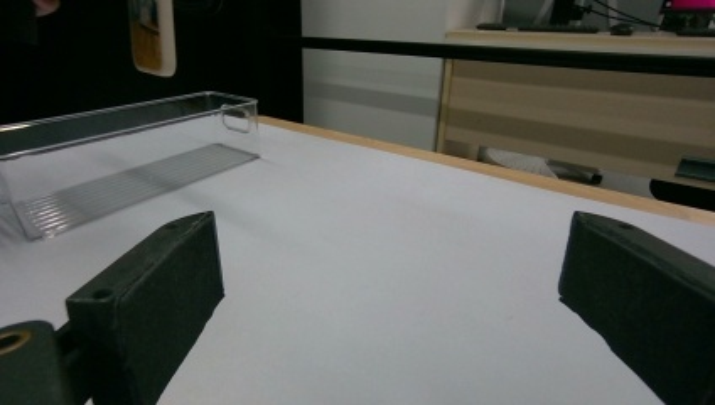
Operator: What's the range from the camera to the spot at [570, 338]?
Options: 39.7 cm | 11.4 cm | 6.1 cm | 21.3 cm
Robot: 21.3 cm
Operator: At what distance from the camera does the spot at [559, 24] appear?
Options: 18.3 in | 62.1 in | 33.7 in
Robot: 62.1 in
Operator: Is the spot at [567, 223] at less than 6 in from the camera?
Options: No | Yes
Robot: No
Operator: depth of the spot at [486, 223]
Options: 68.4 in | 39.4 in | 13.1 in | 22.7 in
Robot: 13.1 in
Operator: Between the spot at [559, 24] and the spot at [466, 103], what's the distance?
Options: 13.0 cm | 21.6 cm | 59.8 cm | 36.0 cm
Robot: 59.8 cm
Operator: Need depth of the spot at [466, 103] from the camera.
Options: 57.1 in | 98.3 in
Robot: 57.1 in
